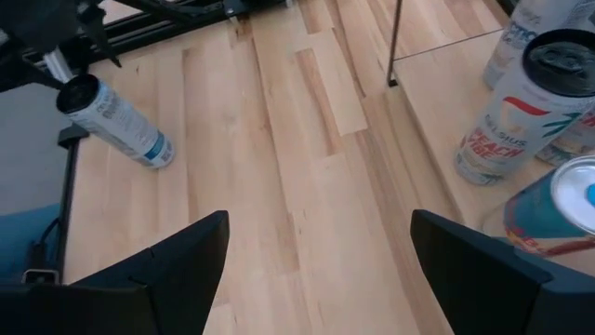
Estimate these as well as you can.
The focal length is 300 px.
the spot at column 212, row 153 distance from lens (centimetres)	45.7
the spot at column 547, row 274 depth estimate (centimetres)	6.1
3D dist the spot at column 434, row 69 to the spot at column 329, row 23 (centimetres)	21.2
